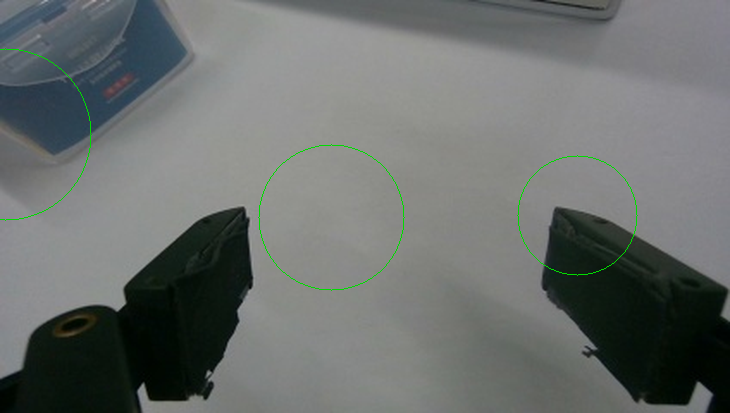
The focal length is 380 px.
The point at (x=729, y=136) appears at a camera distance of 0.154 meters.
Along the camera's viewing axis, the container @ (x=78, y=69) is 0.205 meters out.
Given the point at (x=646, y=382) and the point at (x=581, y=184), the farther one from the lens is the point at (x=581, y=184).
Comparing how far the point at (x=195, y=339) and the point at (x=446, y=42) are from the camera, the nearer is the point at (x=195, y=339).
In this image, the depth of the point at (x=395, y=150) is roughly 0.180 meters.
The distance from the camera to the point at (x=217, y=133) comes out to 0.207 meters.
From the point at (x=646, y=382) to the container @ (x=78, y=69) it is 0.272 meters.
